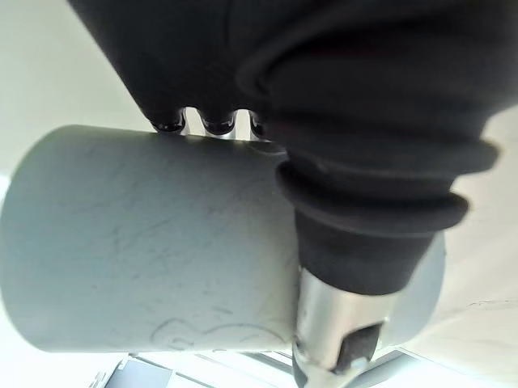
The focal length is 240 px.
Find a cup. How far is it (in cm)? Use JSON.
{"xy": [146, 243], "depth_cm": 7.8}
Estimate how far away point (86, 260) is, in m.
0.076
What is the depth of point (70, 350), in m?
0.089
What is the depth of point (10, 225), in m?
0.078
